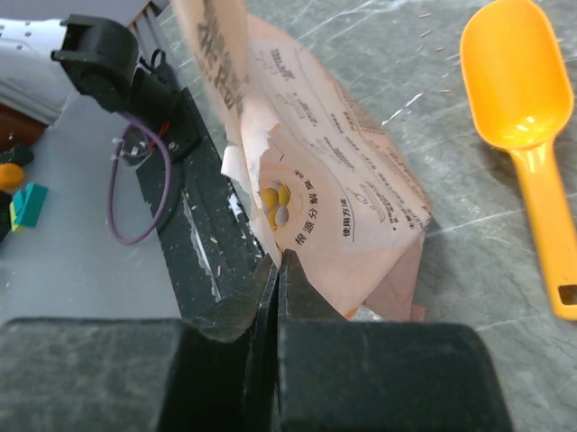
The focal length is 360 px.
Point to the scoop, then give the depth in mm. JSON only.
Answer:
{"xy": [527, 100], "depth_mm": 251}

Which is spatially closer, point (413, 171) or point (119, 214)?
point (413, 171)

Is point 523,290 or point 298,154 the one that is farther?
point 523,290

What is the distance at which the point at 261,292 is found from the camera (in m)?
0.10

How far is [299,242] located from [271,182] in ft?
0.09

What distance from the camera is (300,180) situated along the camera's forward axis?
6.31 inches

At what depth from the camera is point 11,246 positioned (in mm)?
639

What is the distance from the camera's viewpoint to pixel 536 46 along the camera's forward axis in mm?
244

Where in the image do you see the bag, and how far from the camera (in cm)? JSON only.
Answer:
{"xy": [334, 180], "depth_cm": 17.5}

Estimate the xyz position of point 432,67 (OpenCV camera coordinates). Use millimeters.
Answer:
(129, -138, 331)

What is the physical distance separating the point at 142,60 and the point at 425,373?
57.5cm

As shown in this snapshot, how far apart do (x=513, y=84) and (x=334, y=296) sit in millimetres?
214

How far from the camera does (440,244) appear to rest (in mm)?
279

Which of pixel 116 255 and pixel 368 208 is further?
pixel 116 255

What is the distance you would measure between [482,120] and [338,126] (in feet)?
0.43

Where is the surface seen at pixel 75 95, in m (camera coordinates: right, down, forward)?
(-0.441, -0.238, 0.703)

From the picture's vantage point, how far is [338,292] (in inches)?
6.40

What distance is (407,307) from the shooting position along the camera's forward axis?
254 millimetres

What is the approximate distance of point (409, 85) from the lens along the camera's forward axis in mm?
338
